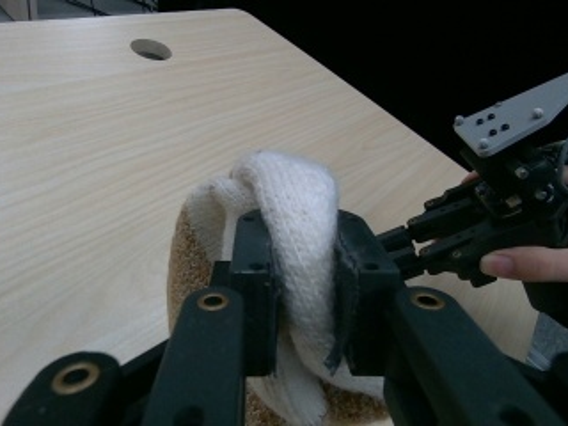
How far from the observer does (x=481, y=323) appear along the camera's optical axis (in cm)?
35.5

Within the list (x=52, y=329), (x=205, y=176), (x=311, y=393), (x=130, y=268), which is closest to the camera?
(x=311, y=393)

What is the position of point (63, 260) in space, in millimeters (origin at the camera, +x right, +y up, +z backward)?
(-148, -31, -250)

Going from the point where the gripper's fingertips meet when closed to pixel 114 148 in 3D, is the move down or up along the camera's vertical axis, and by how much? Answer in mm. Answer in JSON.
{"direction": "up", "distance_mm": 64}

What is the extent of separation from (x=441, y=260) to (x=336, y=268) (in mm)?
201

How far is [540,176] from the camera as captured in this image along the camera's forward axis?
236mm

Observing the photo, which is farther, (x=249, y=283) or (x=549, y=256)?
(x=549, y=256)

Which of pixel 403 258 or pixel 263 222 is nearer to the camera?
pixel 263 222

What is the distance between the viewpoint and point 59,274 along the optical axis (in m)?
0.243

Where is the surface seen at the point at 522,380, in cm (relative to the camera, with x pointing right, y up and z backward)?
(3.2, -2.2, -5.2)

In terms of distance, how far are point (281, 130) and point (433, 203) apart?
196 mm

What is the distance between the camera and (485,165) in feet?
0.818

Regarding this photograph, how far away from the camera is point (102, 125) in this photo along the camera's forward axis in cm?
34.3

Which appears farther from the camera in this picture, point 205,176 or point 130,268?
point 205,176

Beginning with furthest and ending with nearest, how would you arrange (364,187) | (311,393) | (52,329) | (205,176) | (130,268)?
1. (364,187)
2. (205,176)
3. (130,268)
4. (52,329)
5. (311,393)

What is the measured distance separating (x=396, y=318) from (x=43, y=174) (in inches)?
11.85

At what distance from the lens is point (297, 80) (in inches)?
21.11

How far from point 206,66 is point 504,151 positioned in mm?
358

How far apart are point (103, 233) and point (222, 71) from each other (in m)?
0.286

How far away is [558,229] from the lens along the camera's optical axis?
0.790 feet

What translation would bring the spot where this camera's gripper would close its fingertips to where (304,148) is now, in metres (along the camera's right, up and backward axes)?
(0.018, 0.081, -0.322)

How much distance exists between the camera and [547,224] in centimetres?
24.0

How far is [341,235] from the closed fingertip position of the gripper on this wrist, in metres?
0.021

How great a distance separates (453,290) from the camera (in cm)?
37.0

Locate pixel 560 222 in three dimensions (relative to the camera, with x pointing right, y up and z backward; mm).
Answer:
(169, -6, -241)

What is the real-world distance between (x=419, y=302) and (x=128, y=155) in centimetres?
31.4

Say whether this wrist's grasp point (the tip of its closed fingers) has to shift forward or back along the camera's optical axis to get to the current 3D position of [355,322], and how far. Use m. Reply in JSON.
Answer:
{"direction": "back", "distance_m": 0.035}
